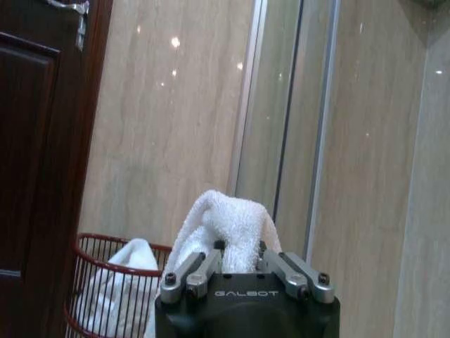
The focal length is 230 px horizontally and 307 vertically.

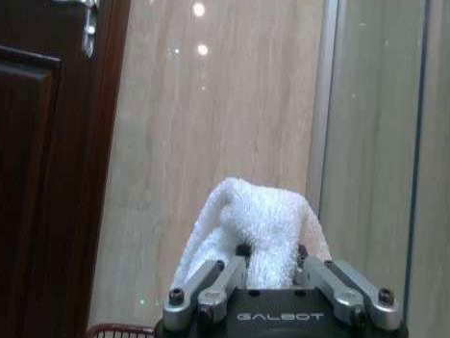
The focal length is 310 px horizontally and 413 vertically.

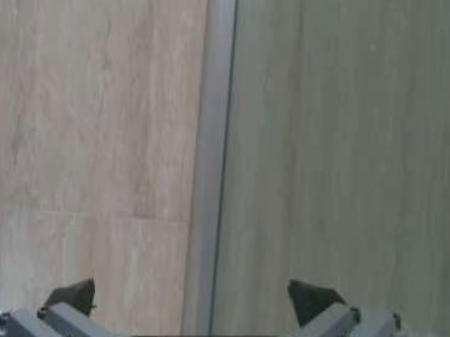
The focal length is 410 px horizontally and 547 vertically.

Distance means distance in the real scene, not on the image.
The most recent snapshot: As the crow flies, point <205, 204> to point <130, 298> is 14.4 centimetres.
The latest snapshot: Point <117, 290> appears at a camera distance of 54.7 centimetres.
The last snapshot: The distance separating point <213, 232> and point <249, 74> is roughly 16.8 centimetres.
